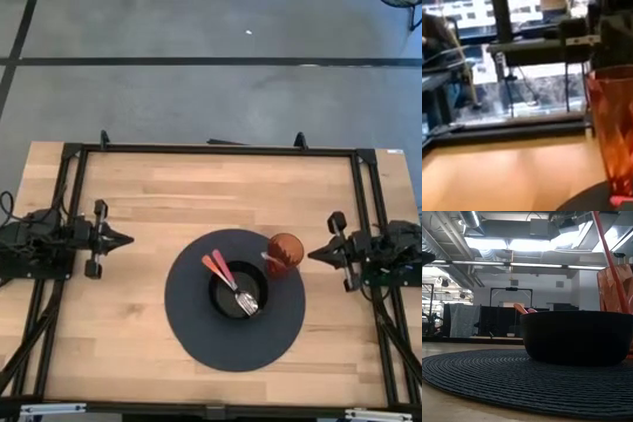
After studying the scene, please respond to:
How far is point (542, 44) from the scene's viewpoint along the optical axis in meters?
1.193

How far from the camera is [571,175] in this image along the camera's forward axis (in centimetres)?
59.5

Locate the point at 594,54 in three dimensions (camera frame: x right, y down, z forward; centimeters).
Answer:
(9.9, -7.4, 57.7)

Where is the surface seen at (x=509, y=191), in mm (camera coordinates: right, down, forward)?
(-25, 125, 579)

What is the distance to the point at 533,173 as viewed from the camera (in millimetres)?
626

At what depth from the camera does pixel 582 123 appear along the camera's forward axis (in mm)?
797

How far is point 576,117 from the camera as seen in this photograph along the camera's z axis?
84.0 centimetres

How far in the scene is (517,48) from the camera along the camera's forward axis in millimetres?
1219

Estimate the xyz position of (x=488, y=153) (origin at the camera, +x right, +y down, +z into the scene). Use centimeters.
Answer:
(-6.9, 9.0, 75.3)

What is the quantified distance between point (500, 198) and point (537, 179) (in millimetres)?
66

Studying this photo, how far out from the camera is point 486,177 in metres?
0.641

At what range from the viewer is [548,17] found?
5.401 feet

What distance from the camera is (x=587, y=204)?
48.6 cm
